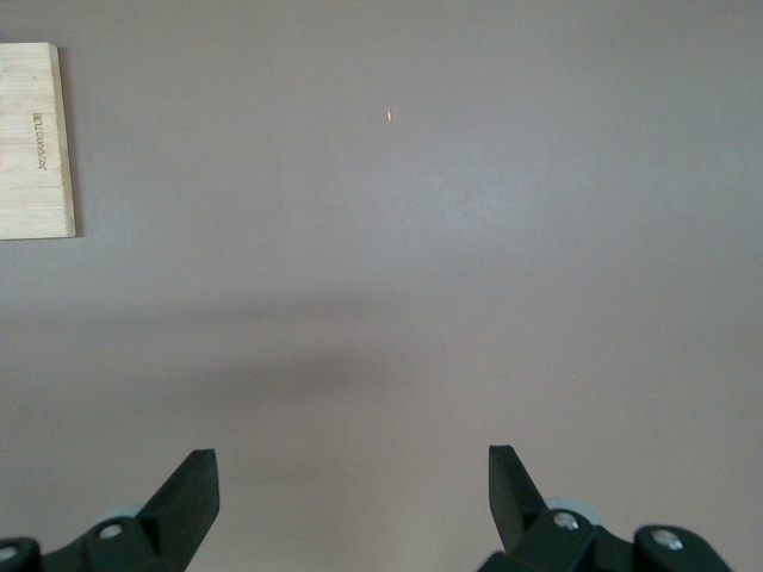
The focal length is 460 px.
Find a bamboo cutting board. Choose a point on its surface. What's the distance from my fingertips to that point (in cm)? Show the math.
Where the fingertips would meet: at (354, 455), depth ≈ 16.4 cm
Bamboo cutting board: at (36, 181), depth ≈ 57.4 cm
Ahead = object depth − fingertip depth = 57.4 − 16.4 = 41.0 cm
Right of the fingertips ≈ -42.7 cm
Down from the fingertips ≈ -19.3 cm
Total distance = √(ahead² + right² + down²) = √(41.0² + (-42.7)² + (-19.3)²) = 62.3 cm
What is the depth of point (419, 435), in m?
0.62
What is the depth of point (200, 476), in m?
0.14
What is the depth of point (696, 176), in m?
0.58
